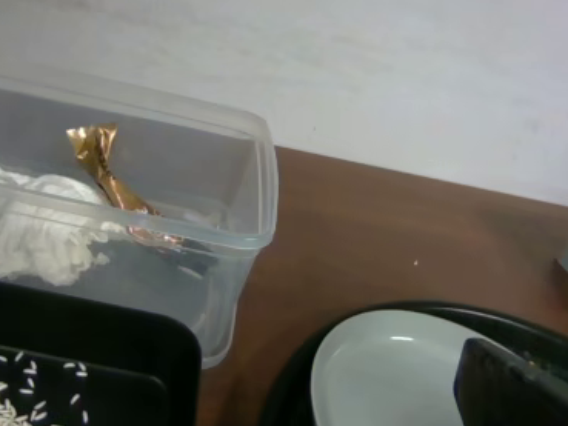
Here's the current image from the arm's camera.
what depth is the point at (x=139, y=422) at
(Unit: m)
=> 0.265 metres
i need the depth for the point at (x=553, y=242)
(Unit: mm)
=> 626 millimetres
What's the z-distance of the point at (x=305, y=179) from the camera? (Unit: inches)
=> 23.1 inches
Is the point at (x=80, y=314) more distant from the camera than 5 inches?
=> yes
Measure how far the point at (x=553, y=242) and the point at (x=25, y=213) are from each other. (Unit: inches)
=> 23.1 inches
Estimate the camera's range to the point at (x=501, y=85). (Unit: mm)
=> 635 millimetres
